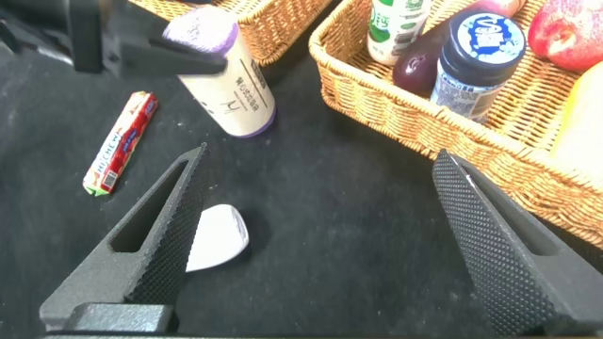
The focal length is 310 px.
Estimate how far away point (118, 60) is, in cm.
19.1
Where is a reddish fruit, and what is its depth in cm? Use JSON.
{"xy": [566, 28], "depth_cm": 23.4}
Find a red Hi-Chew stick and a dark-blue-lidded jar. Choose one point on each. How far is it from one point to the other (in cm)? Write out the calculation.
Red Hi-Chew stick: pixel (120, 142), depth: about 34.3 cm
Dark-blue-lidded jar: pixel (484, 47), depth: about 19.3 cm
Gap across the image: about 32.4 cm
Depth gap = 34.3 - 19.3 = 15.0 cm
Total distance = sqrt(gap across the image^2 + depth gap^2) = sqrt(32.4^2 + 15.0^2) = 35.7 cm
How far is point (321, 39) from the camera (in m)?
0.27
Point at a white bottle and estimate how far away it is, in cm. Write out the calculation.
Position in the image: (399, 15)
Edge pixels: (368, 32), (421, 32)
Apparent span = 421 - 368 = 53 px
Actual span: about 4.6 cm
Depth = focal length * actual span / apparent span = 310 * 4.6 / 53 = 26.9 cm
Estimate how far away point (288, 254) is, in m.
0.26
